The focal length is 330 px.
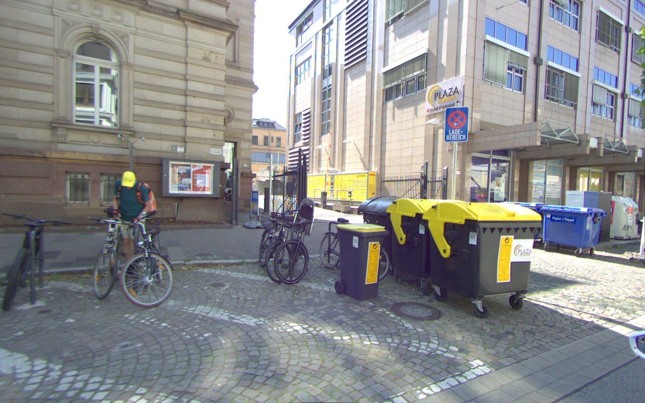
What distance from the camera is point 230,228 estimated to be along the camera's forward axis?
390 inches

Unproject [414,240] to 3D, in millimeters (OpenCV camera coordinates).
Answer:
(1462, 578, 5427)

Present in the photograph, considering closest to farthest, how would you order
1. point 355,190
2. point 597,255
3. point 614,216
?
point 597,255 → point 614,216 → point 355,190

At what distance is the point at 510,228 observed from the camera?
4436 millimetres

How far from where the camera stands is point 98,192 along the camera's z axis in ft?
33.1

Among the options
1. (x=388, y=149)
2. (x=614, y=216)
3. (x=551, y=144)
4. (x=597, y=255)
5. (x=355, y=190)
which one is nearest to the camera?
(x=597, y=255)

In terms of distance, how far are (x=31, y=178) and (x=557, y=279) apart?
12.9 metres

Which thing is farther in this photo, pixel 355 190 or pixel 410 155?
pixel 355 190

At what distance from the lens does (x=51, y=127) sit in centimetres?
929

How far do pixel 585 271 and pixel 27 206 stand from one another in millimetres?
13811

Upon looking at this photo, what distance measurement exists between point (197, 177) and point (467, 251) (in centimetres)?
920

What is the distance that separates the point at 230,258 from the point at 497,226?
4.93 m

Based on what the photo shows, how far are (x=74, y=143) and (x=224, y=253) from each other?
20.4ft

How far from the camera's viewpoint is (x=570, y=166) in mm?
21572

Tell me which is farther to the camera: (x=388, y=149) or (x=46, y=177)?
(x=388, y=149)

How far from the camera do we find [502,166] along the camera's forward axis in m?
18.6

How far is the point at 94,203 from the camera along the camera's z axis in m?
9.88

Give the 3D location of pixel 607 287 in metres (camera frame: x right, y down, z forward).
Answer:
(5.01, 1.43, 5.86)

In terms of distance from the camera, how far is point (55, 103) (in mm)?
9311

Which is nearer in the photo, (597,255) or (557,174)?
(597,255)

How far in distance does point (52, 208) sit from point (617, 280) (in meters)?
13.5

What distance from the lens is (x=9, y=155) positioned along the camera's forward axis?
8881 mm

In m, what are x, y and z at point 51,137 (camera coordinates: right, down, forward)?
(-7.72, -1.79, 9.32)
